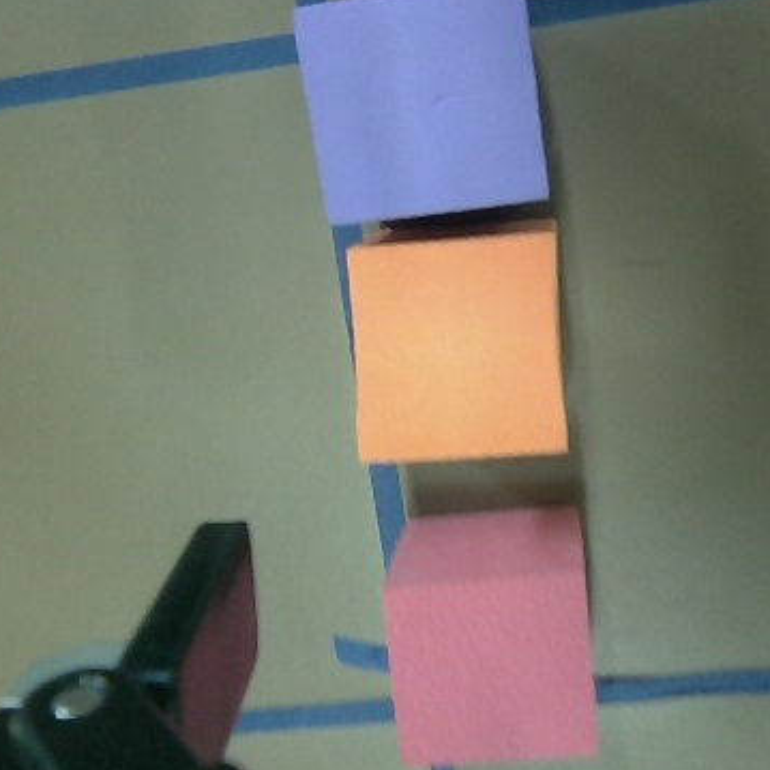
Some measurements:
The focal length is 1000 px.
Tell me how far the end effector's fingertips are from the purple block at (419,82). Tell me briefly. Looks like 0.144 meters.
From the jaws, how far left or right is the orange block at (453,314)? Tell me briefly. My estimate is 0.022 meters to the left.
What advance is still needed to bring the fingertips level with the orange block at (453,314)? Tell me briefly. 0.121 meters from the fingertips.
